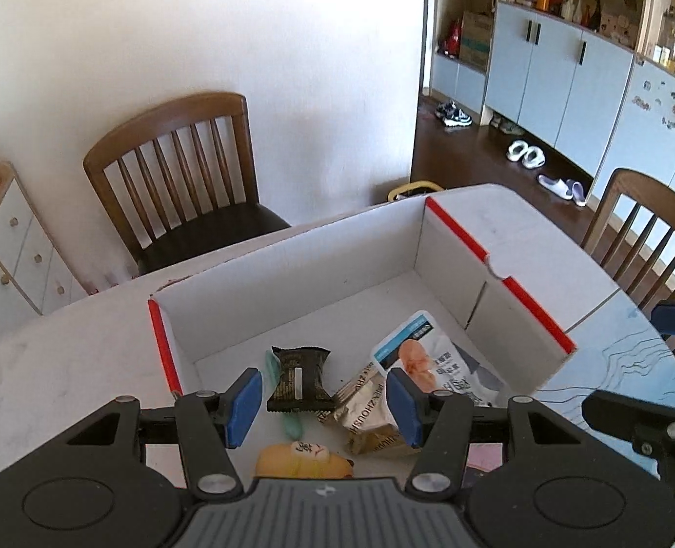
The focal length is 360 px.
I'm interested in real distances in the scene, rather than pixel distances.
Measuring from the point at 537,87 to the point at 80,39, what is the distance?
226.7 centimetres

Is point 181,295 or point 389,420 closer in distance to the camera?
point 389,420

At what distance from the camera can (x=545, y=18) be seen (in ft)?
4.778

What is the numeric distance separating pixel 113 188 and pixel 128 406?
36.50 inches

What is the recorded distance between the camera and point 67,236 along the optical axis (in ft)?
2.961

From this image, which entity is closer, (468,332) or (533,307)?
(533,307)

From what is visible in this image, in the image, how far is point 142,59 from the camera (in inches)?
27.54

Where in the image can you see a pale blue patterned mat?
(641, 369)

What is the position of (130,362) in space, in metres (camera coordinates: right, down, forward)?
(-0.226, 0.096, 0.346)

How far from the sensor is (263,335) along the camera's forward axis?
0.370 m

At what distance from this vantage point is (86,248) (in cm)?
96.5

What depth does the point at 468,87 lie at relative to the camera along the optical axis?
2.320m

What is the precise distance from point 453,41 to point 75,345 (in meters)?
2.866

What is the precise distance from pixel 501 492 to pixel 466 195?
53.8 cm

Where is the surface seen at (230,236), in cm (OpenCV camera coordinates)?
(-28.8, -10.4, 95.9)

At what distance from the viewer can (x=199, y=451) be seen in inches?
2.72

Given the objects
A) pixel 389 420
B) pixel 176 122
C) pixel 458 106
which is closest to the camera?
pixel 389 420

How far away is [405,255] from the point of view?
0.401 metres
